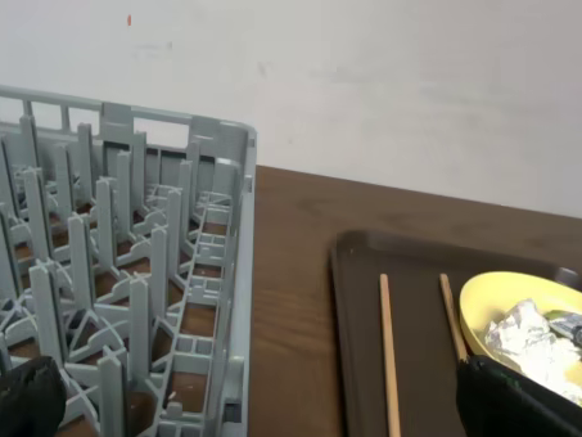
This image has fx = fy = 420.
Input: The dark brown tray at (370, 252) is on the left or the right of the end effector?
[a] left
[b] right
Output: [b]
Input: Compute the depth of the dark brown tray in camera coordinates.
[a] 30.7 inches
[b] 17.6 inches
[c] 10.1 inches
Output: [b]
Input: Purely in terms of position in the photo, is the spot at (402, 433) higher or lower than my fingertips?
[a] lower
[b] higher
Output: [a]
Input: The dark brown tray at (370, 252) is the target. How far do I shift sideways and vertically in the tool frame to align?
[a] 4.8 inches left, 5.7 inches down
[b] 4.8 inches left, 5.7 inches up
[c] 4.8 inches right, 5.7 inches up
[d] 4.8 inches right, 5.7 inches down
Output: [d]
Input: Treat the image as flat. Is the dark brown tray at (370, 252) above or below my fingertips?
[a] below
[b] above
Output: [b]
